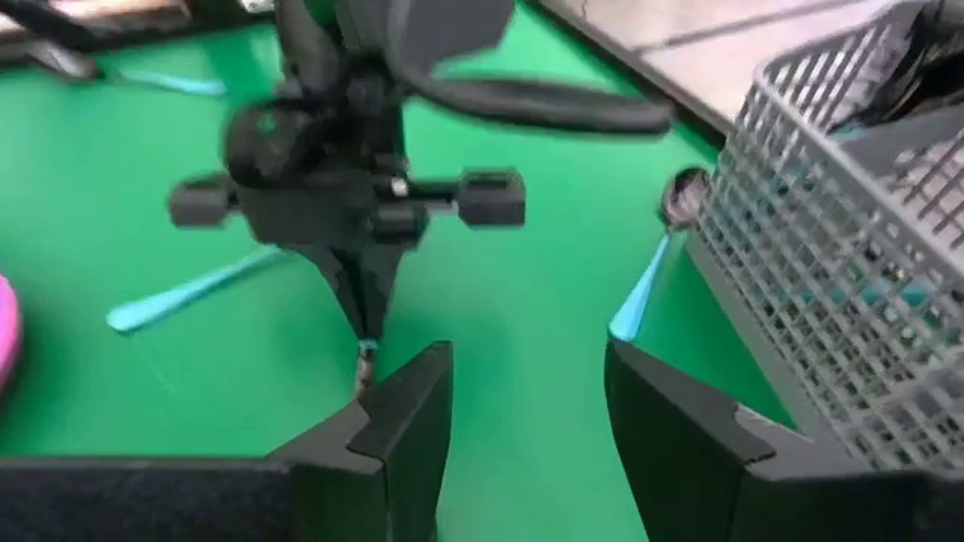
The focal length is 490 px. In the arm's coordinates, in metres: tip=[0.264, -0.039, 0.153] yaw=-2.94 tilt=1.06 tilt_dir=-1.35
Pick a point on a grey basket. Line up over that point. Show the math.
Grey basket: at (829, 235)
Going straight down, the gripper lands at: (523, 533)
Error right in the picture ~ 0.148 m
Error up in the picture ~ 0.104 m
Picture right, in the arm's axes = (cos(yaw), sin(yaw)) = (cos(-2.94), sin(-2.94)) = (-0.980, -0.200)
Picture up, in the arm's axes = (-sin(yaw), cos(yaw)) = (0.200, -0.980)
Move = error right * picture right + error up * picture up = 0.148 * (-0.980, -0.200) + 0.104 * (0.200, -0.980) = (-0.124, -0.132) m
New position = tip + move = (0.264, -0.039) + (-0.124, -0.132) = (0.140, -0.171) m
Length of the move = sqrt((-0.124)**2 + (-0.132)**2) = 0.181 m
Lined up before the move (within 0.02 m)? 0.181 >= 0.02, so no
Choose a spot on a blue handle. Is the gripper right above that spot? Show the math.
Blue handle: at (145, 310)
Going straight down, the gripper lands at: (523, 533)
Error right in the picture ~ -0.240 m
Error up in the picture ~ 0.130 m
Picture right, in the arm's axes = (cos(yaw), sin(yaw)) = (cos(-2.94), sin(-2.94)) = (-0.980, -0.200)
Picture up, in the arm's axes = (-sin(yaw), cos(yaw)) = (0.200, -0.980)
Move = error right * picture right + error up * picture up = -0.240 * (-0.980, -0.200) + 0.130 * (0.200, -0.980) = (0.261, -0.079) m
New position = tip + move = (0.264, -0.039) + (0.261, -0.079) = (0.525, -0.118) m
Length of the move = sqrt(0.261**2 + (-0.079)**2) = 0.273 m
Lined up (within 0.02 m)? 0.273 >= 0.02, so no
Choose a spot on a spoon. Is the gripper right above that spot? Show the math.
Spoon: at (687, 188)
Going straight down, the gripper lands at: (523, 533)
Error right in the picture ~ 0.136 m
Error up in the picture ~ 0.231 m
Picture right, in the arm's axes = (cos(yaw), sin(yaw)) = (cos(-2.94), sin(-2.94)) = (-0.980, -0.200)
Picture up, in the arm's axes = (-sin(yaw), cos(yaw)) = (0.200, -0.980)
Move = error right * picture right + error up * picture up = 0.136 * (-0.980, -0.200) + 0.231 * (0.200, -0.980) = (-0.087, -0.254) m
New position = tip + move = (0.264, -0.039) + (-0.087, -0.254) = (0.177, -0.293) m
Length of the move = sqrt((-0.087)**2 + (-0.254)**2) = 0.268 m
Lined up (within 0.02 m)? 0.268 >= 0.02, so no
